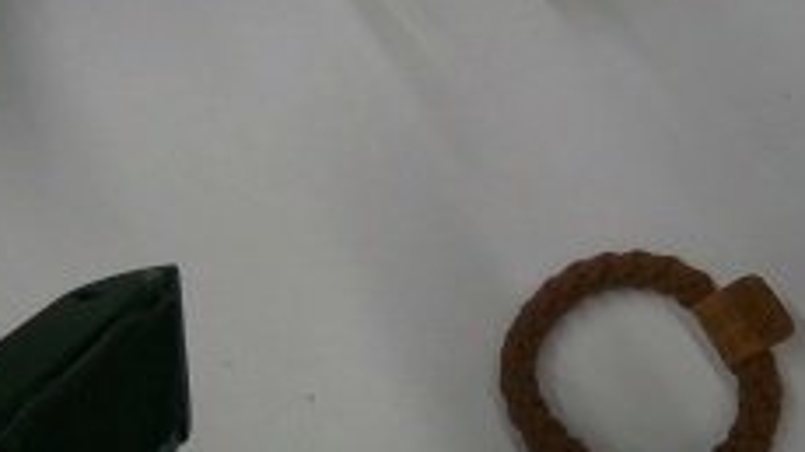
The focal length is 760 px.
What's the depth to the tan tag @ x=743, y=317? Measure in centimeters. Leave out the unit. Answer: 14.7
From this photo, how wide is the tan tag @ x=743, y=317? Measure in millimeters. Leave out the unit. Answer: 15
